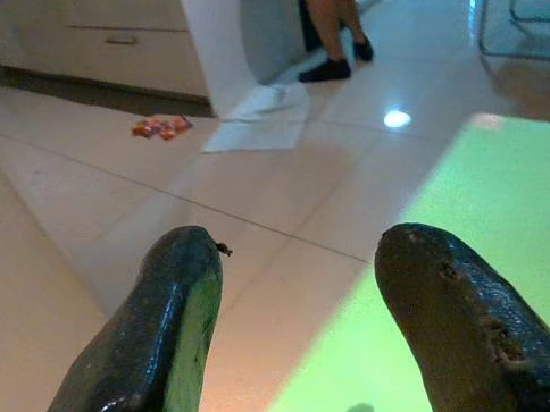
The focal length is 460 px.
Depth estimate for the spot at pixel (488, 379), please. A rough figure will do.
The spot at pixel (488, 379) sits about 6 cm away.
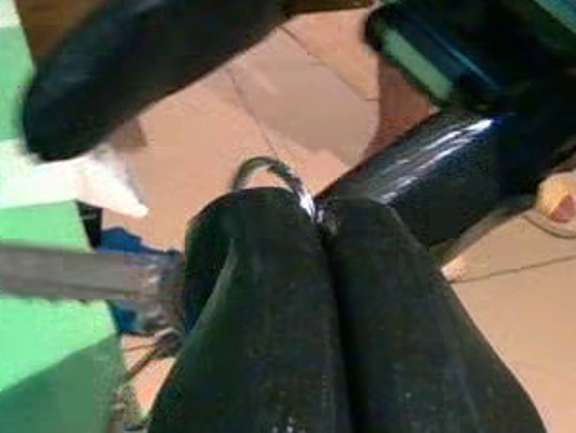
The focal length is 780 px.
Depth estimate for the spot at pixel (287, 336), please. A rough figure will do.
The spot at pixel (287, 336) sits about 7 cm away.
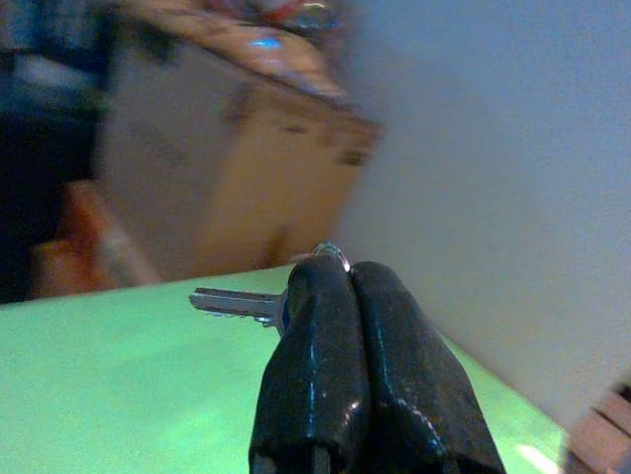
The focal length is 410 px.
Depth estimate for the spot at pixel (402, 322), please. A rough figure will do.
The spot at pixel (402, 322) sits about 7 cm away.
